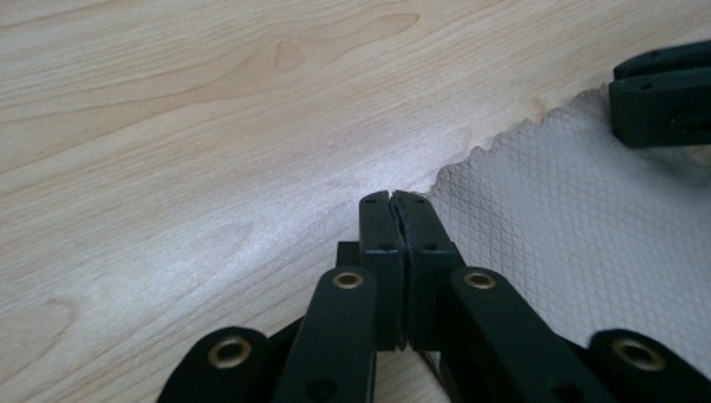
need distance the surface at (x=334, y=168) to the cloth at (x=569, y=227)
7.1 centimetres

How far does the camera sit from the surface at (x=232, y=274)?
10.5 centimetres

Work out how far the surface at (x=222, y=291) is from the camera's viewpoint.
10.3 centimetres

